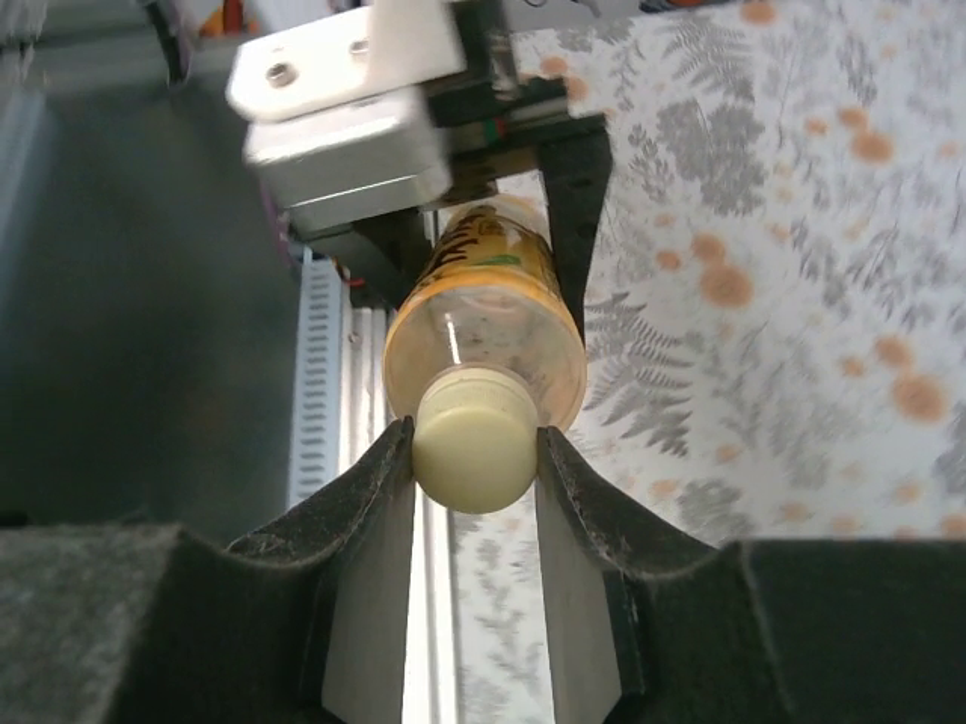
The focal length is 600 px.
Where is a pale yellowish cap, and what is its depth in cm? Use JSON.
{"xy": [474, 444], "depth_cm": 13.2}
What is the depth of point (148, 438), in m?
0.52
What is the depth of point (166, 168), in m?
0.65
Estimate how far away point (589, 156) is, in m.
0.18
